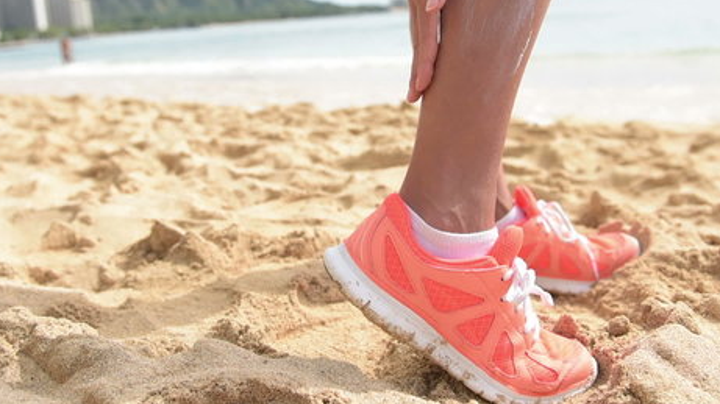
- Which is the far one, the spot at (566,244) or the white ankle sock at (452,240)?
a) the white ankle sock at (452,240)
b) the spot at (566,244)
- b
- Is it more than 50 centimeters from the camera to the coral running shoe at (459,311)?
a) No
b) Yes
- b
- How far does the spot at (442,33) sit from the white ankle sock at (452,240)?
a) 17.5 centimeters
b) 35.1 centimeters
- a
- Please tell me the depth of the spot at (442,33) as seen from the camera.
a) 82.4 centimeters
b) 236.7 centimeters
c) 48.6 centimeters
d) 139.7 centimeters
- a
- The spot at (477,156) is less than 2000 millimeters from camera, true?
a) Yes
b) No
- a
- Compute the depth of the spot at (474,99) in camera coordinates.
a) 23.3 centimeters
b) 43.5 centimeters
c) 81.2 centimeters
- c
